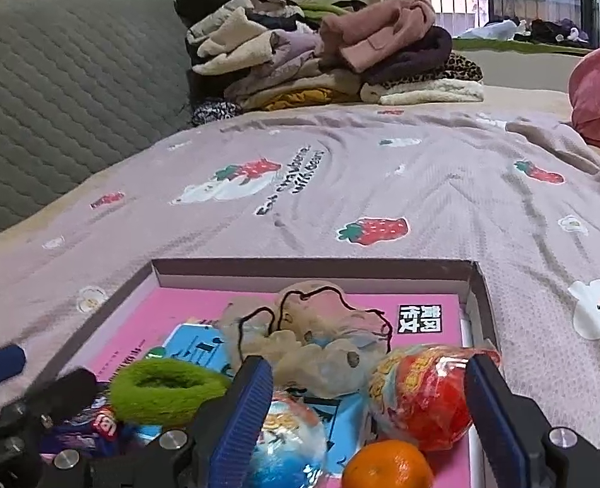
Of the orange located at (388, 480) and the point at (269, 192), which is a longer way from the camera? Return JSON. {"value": "point at (269, 192)"}
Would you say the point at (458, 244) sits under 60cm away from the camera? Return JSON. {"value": true}
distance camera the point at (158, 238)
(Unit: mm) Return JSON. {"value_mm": 466}
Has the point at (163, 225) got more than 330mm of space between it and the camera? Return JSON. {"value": true}
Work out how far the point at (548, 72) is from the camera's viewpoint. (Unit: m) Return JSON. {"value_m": 2.136}
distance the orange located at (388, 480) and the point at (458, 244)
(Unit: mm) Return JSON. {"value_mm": 270}
